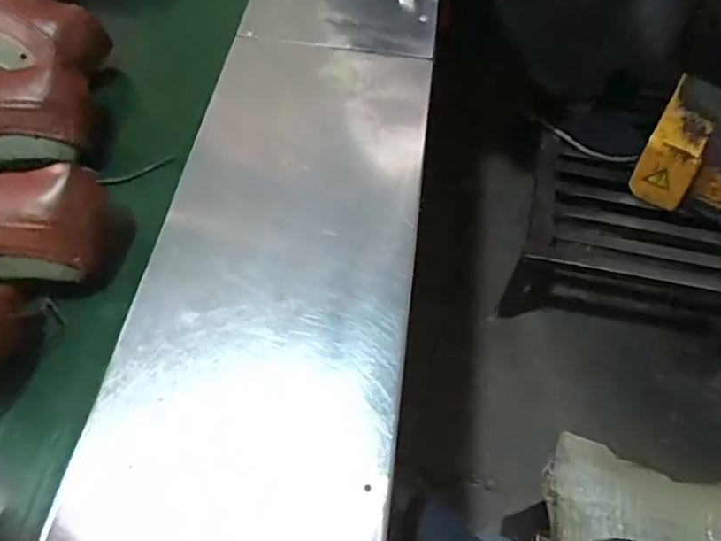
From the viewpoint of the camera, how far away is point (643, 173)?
3.419 ft

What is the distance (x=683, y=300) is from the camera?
45.69 inches

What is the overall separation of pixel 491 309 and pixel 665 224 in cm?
40.8

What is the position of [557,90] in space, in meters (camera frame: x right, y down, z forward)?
(0.437, -0.397, 1.191)

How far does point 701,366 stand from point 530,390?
381 millimetres

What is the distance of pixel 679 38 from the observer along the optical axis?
1127mm

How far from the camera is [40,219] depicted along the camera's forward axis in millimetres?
465

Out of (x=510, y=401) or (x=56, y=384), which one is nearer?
(x=56, y=384)

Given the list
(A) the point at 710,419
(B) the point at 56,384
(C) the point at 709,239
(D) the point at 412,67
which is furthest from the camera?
(A) the point at 710,419

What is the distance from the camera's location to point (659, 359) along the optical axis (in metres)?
1.183

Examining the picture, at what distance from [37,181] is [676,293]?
117.1 centimetres

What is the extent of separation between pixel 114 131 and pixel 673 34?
3.631ft

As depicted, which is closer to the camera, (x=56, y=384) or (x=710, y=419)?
(x=56, y=384)

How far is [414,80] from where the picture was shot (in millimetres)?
591

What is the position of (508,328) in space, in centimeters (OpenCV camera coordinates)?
(33.9, 13.3, 124.6)

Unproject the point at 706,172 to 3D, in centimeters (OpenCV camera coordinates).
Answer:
(65.2, -18.5, 99.0)

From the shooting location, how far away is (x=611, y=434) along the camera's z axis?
117.7cm

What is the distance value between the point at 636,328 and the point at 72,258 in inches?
44.08

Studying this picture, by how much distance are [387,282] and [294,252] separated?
87 millimetres

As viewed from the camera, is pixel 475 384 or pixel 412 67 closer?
pixel 412 67

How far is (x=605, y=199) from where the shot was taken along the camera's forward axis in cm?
110.1

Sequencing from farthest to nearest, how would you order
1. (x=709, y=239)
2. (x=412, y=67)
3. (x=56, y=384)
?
(x=709, y=239) > (x=412, y=67) > (x=56, y=384)

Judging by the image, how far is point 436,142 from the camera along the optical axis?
1.207m
